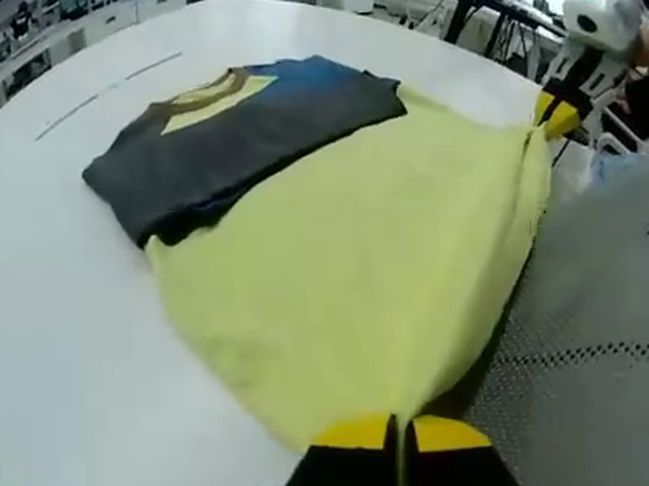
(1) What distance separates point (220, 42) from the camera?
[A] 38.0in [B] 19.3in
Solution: [B]
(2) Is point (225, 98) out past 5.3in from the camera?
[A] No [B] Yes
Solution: [B]
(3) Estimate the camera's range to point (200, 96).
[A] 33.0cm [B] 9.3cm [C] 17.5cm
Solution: [A]
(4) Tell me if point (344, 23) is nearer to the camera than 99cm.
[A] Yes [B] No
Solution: [A]
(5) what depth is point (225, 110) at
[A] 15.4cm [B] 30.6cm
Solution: [B]
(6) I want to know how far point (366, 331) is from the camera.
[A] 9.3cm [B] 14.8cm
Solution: [B]
